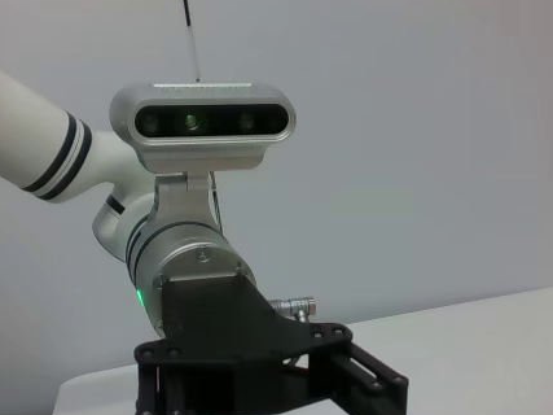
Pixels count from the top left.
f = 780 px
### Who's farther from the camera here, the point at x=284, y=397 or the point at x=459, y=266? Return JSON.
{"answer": "point at x=459, y=266"}

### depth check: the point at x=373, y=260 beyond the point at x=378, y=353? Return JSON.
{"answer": true}

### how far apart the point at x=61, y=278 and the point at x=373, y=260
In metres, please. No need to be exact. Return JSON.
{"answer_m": 0.34}

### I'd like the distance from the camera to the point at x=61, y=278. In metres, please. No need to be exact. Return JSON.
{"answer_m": 0.83}

